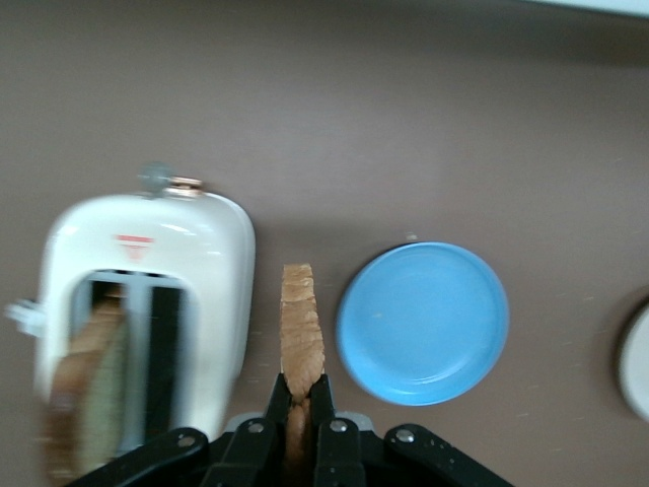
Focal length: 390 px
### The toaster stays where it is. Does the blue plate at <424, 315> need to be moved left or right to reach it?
Left

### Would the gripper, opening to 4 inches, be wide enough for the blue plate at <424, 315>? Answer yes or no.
No

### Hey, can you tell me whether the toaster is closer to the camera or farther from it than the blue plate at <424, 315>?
Closer

